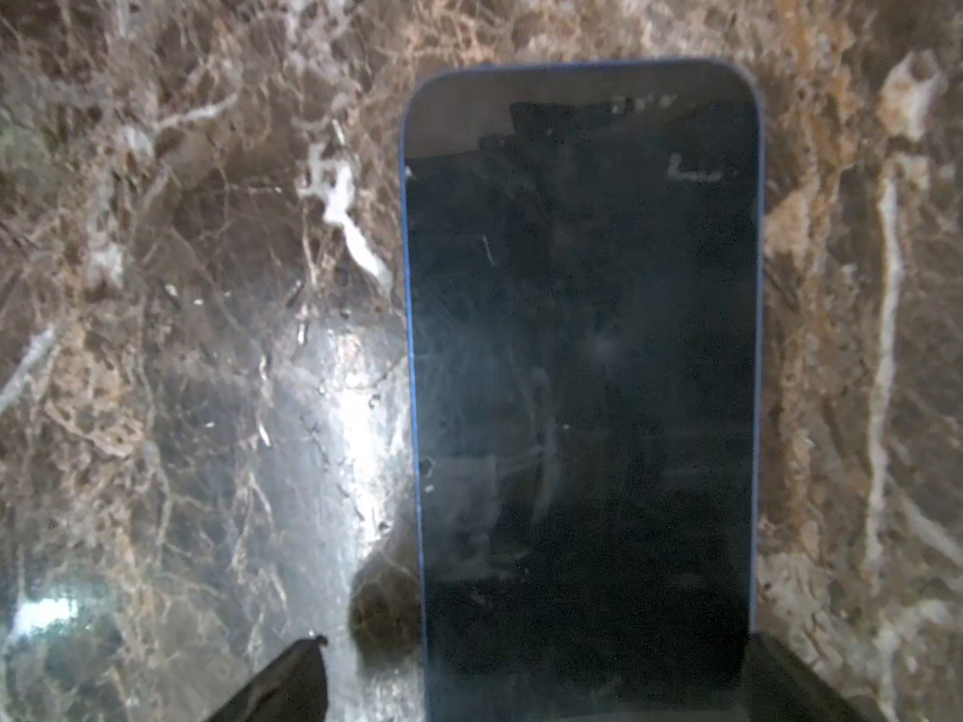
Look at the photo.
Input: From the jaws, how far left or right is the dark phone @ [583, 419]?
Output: 1.3 cm right
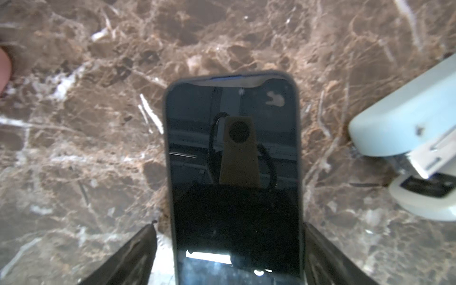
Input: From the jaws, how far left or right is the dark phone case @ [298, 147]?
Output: 4.3 cm right
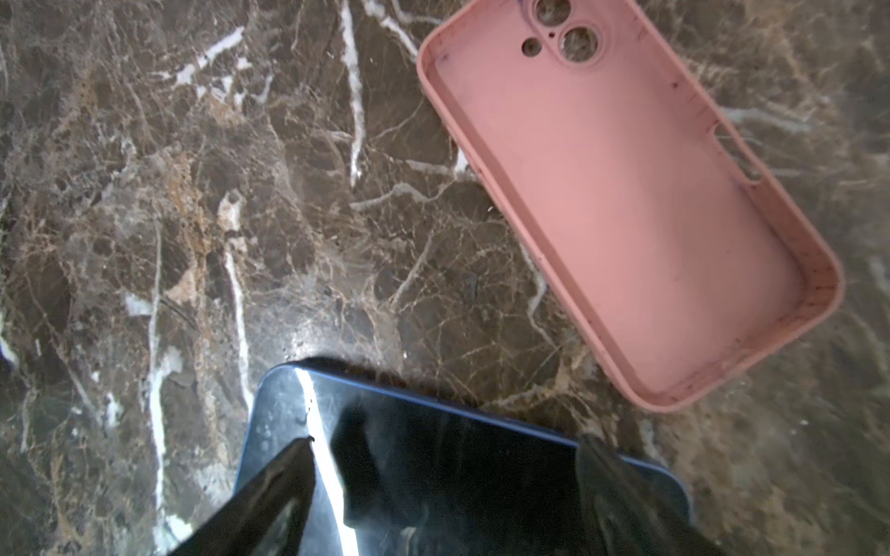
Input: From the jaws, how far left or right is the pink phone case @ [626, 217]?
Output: 6.6 cm right
